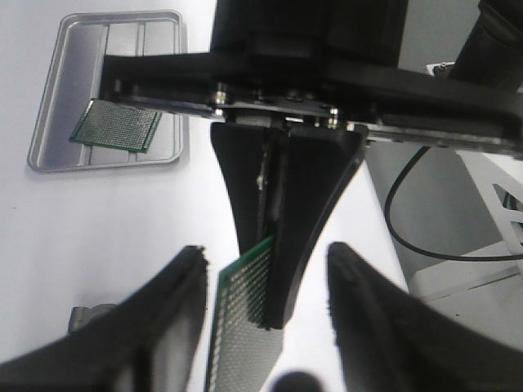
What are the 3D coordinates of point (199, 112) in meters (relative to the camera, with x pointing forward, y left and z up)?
(0.154, 0.024, 0.025)

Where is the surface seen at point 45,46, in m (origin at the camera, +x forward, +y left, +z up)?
(0.485, 0.260, 0.158)

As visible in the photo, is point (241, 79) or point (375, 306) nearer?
point (375, 306)

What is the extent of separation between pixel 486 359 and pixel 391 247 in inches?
11.84

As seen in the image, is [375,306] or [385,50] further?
[385,50]

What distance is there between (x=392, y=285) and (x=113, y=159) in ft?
1.16

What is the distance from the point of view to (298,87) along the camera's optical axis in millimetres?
132

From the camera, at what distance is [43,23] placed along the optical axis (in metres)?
0.51

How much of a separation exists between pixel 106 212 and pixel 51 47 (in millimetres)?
249

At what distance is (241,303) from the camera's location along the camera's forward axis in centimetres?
11.7

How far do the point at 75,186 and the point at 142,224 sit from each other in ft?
0.26

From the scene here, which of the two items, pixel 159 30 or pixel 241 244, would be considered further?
pixel 159 30

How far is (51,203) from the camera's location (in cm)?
37.1

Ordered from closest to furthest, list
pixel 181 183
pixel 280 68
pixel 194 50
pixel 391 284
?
1. pixel 391 284
2. pixel 280 68
3. pixel 181 183
4. pixel 194 50

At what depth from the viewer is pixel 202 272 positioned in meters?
0.11

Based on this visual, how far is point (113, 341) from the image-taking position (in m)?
0.07

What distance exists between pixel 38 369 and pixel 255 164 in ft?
0.28

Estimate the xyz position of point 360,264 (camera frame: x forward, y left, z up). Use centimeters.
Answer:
(10.4, -2.6, -2.2)

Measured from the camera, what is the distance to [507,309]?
598 millimetres

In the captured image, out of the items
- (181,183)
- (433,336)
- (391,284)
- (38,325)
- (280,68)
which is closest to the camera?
(433,336)

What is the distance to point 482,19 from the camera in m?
0.39

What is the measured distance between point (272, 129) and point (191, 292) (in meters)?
0.06

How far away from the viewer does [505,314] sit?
60.0 centimetres
